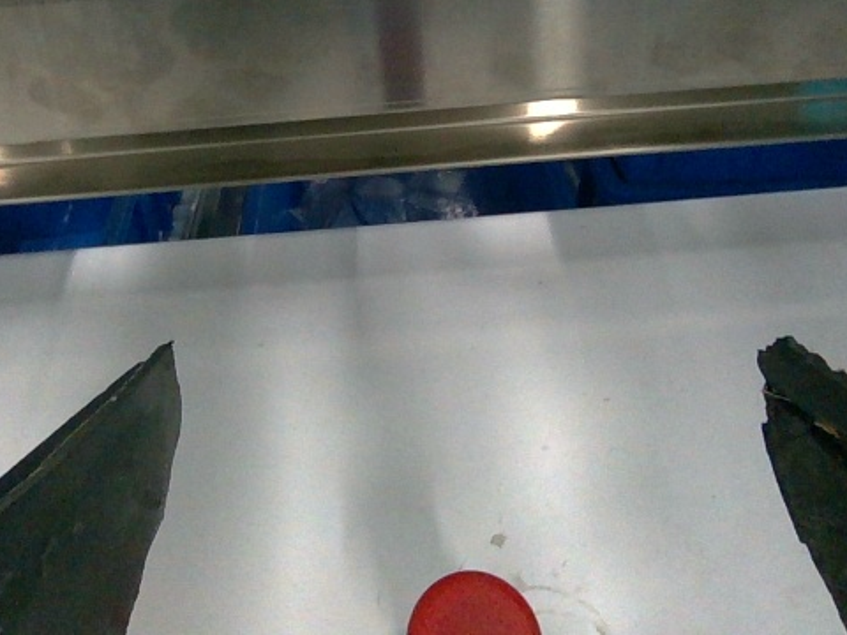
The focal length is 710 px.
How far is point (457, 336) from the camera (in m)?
0.35
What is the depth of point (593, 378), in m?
0.33
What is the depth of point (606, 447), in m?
0.31
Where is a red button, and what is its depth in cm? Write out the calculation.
Location: (468, 600)
Opposite edges: (417, 603), (528, 603)
Apparent size = 528 - 417 = 111 px
Actual size ~ 3.2 cm
Depth = focal length * actual size / apparent size = 710 * 3.2 / 111 = 20.5 cm
